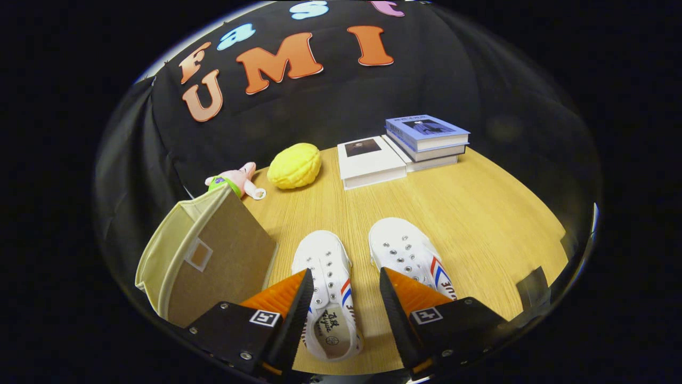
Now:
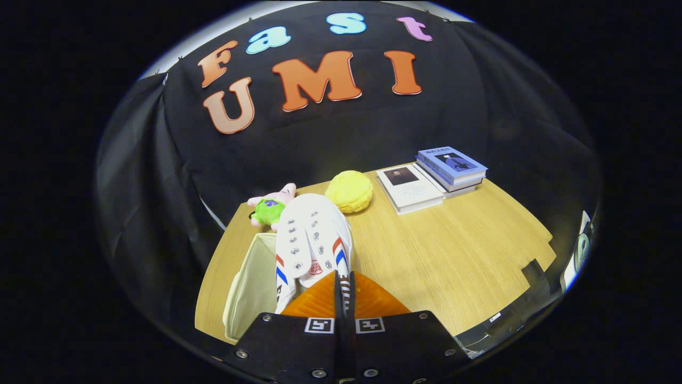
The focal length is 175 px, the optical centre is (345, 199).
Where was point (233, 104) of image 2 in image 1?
[205, 94]
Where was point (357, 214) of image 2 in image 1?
[300, 190]
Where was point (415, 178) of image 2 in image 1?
[378, 148]
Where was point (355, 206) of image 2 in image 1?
[293, 180]
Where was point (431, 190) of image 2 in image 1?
[392, 160]
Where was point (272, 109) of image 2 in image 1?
[238, 94]
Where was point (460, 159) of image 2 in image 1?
[434, 124]
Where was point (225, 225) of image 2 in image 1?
hidden
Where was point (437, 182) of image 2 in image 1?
[403, 151]
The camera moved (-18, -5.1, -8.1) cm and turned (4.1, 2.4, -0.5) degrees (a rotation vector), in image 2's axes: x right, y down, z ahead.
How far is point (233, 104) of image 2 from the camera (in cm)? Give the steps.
Match in image 1: (205, 94)
Lens distortion: too large to triangulate
Depth ≈ 58.0 cm
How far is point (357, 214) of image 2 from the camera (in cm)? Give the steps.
Match in image 1: (300, 190)
Lens distortion: small
Without the rotation = (300, 190) rotated by (-4.1, -2.4, 0.5) degrees = (292, 202)
Disparity in x = 292 - 357 = -65 px
Pixels from centre = 292 - 345 = -53 px
Depth = (focal length × move right - pixels from centre × move ahead) / disparity = (175 × (-18) - (-53) × (-8.1)) / (-65) = (-3150 - 429.3) / (-65) = -3579.3 / (-65) = 55.1 cm
